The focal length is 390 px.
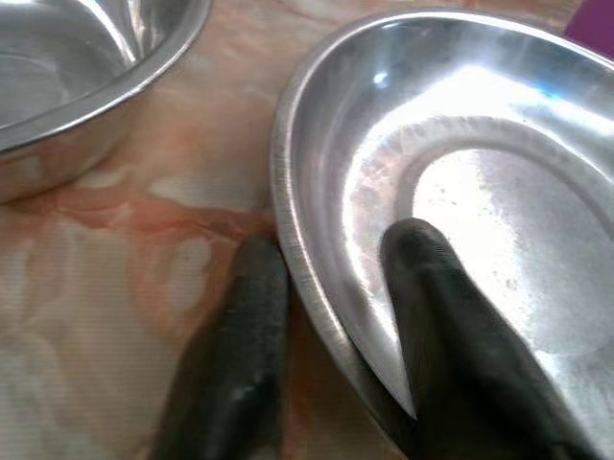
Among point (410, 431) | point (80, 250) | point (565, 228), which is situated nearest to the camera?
point (410, 431)

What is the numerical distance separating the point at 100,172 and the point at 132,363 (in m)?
0.063

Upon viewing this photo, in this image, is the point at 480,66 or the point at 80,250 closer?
the point at 80,250

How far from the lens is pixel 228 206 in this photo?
5.11 inches

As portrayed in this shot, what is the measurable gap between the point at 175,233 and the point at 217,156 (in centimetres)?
3.4

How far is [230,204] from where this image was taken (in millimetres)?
130

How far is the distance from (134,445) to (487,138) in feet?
0.567

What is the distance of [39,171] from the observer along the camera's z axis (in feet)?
0.338

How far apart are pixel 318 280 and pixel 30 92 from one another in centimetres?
12.2

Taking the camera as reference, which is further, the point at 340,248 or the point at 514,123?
the point at 514,123

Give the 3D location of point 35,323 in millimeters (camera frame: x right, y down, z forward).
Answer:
(-71, 23, 99)

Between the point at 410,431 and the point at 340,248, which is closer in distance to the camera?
the point at 410,431

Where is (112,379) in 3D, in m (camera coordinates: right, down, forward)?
(-0.050, 0.037, 0.097)

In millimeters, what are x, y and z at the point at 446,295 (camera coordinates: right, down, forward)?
(24, 11, 68)

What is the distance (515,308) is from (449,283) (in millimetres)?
80

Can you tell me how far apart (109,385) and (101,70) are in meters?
0.107

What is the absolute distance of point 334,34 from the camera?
0.419 feet

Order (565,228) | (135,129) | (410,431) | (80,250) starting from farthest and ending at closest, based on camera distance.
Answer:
1. (565,228)
2. (135,129)
3. (80,250)
4. (410,431)

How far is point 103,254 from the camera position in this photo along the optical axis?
112mm

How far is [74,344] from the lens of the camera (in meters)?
0.099

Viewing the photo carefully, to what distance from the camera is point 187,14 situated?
0.343 ft

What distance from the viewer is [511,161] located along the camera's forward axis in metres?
0.172

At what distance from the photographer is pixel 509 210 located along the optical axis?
15.9 centimetres
